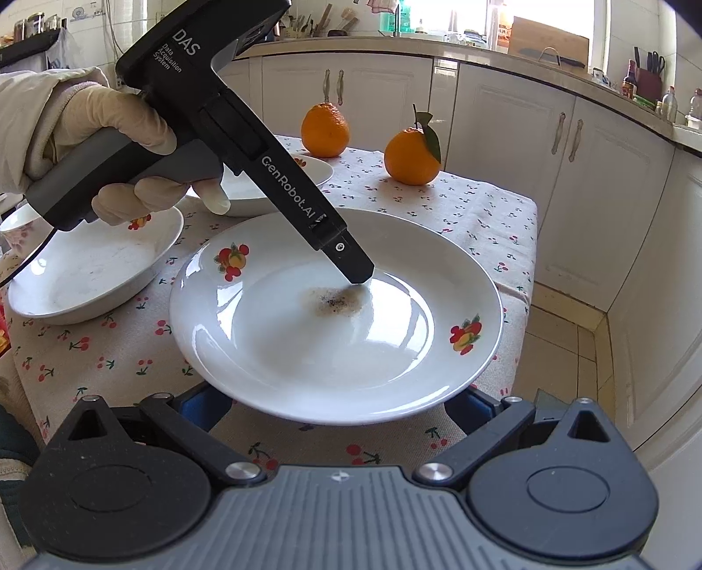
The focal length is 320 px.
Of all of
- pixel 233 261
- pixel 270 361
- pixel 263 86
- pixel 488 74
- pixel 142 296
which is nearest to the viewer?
pixel 270 361

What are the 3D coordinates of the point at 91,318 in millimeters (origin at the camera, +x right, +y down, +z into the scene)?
(-185, 13, 193)

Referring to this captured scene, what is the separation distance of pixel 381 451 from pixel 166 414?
0.10 metres

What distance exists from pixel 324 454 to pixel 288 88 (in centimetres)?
138.7

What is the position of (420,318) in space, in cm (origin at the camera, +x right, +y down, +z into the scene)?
(4.3, 0.9, 17.0)

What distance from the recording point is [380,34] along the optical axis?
1194 mm

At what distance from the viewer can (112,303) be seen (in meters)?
0.19

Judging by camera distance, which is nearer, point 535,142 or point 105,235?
point 105,235

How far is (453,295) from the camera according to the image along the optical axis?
6.74 inches

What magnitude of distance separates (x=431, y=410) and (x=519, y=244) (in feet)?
0.82

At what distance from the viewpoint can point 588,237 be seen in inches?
33.14

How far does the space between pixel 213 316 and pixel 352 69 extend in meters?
1.17

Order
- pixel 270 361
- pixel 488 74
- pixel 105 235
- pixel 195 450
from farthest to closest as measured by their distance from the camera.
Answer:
pixel 488 74 > pixel 105 235 > pixel 270 361 > pixel 195 450

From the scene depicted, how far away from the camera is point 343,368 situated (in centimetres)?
14.5

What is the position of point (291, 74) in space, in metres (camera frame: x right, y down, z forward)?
(-0.196, -0.919, 1.088)

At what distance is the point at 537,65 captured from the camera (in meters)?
0.62

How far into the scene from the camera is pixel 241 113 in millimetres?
116

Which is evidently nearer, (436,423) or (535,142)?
(436,423)

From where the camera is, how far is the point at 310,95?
1.11 metres

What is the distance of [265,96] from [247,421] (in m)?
1.45

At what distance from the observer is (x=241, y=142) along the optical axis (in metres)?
0.12

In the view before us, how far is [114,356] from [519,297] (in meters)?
0.31
